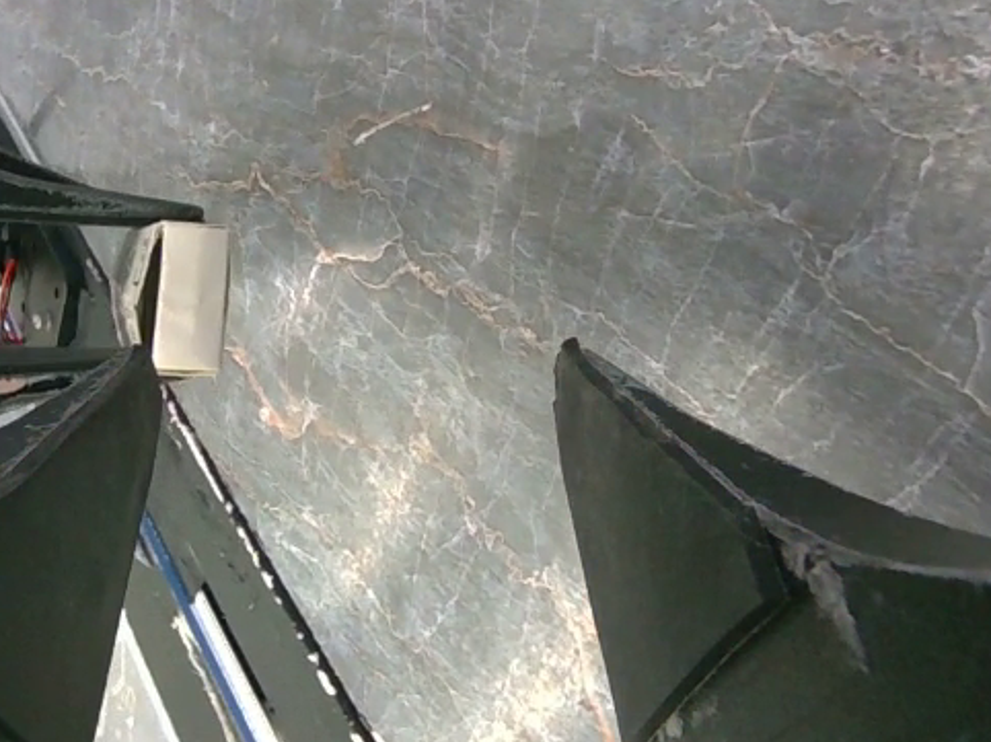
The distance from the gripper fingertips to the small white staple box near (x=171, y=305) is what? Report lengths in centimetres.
4.5 cm

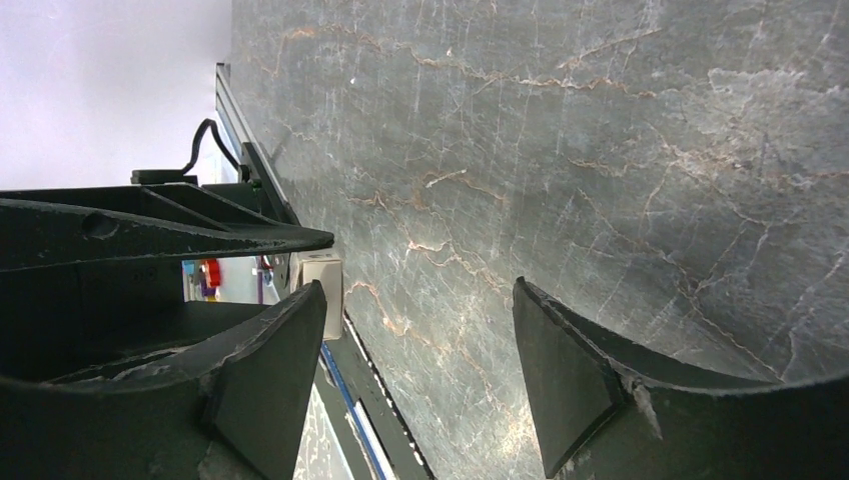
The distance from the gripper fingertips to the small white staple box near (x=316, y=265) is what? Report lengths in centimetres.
3.7 cm

